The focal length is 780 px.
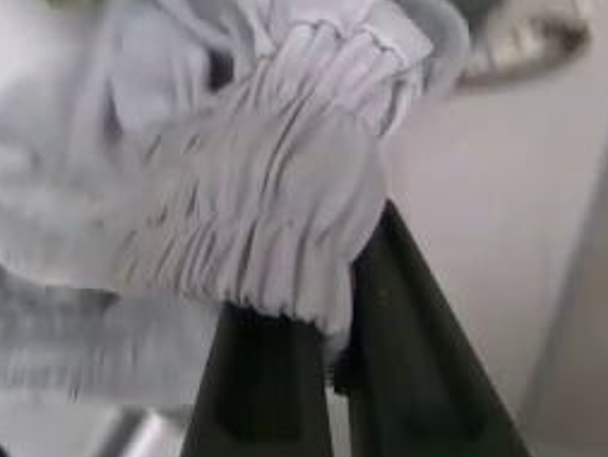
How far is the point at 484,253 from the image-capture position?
3.939ft

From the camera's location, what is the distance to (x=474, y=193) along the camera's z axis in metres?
1.198

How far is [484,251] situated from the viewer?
1201mm

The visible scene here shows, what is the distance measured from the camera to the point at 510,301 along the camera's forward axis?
47.96 inches

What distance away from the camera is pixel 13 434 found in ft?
2.780

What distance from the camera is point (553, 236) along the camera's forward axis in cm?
127.3

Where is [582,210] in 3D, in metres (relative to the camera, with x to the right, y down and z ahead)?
(0.456, -0.031, 1.311)

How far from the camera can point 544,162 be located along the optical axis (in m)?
1.275

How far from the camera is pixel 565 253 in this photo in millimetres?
1282

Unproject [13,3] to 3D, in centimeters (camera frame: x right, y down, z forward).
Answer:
(-34.1, -26.3, 88.0)

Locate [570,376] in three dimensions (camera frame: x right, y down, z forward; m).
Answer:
(0.398, 0.222, 1.197)

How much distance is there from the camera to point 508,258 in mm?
1224
